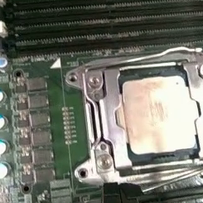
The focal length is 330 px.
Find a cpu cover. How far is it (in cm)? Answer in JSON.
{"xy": [99, 109], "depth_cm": 19.2}
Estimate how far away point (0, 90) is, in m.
0.19
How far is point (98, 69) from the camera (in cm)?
20.1
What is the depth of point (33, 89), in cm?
19.0
